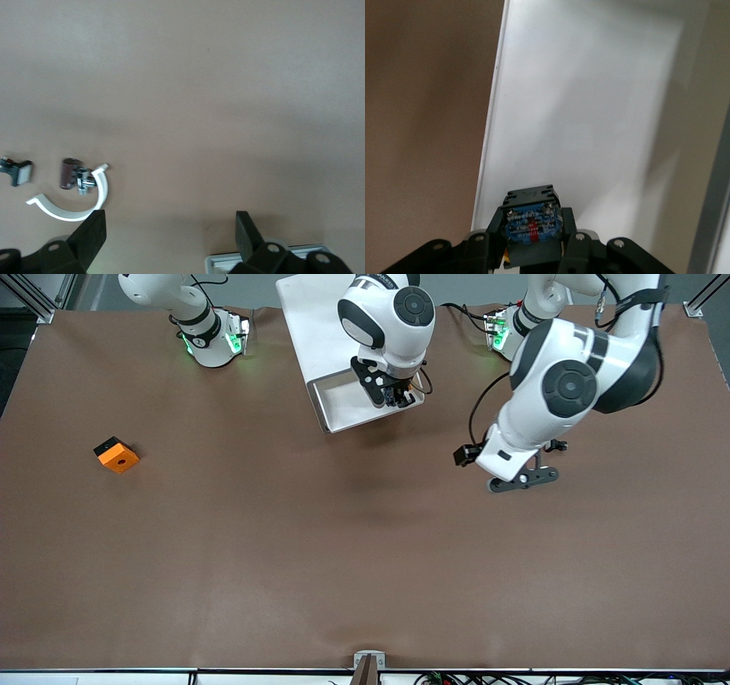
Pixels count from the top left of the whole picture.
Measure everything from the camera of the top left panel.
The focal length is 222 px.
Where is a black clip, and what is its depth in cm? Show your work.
Location: (16, 171)
Endpoints: (12, 185), (16, 161)
Size in the image = sqrt((16 - 12)**2 + (185 - 161)**2) = 24 px
Physical size ~ 5.0 cm
Distance = focal length * physical size / size in the image = 222 * 5.0 / 24 = 46.2 cm
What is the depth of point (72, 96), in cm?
42.7
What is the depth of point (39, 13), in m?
0.385
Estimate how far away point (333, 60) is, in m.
0.397
